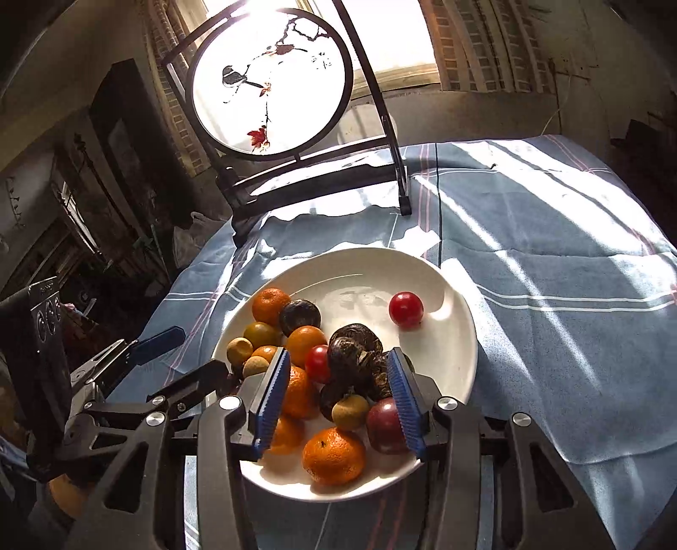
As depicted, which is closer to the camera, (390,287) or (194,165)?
(390,287)

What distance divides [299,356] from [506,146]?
60.6 centimetres

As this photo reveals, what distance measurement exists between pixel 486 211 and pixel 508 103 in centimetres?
76.7

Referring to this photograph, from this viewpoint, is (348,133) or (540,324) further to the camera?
(348,133)

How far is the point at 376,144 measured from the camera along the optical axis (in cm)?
38.0

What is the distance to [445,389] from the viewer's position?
0.560 ft

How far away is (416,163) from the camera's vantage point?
48.4 centimetres

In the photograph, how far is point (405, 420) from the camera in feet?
0.276

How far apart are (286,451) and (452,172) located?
50.1cm

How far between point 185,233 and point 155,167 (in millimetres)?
571

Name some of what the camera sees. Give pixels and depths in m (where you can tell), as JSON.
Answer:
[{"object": "cloth", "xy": [571, 275]}, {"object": "white plate", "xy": [449, 339], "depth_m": 0.201}, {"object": "plum", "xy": [387, 427], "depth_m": 0.143}, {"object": "dark wooden stand", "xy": [271, 85], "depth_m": 0.329}]

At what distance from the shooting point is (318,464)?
0.141 meters

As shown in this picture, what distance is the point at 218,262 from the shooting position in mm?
486

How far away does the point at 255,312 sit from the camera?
27.6 cm

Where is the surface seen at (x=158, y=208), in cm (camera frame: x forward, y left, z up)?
(135.5, 119.9, 52.4)

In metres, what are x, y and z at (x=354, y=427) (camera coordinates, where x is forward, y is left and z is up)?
(0.157, -0.009, -0.093)

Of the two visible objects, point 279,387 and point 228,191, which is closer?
point 279,387

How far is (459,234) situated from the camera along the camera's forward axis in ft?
1.019
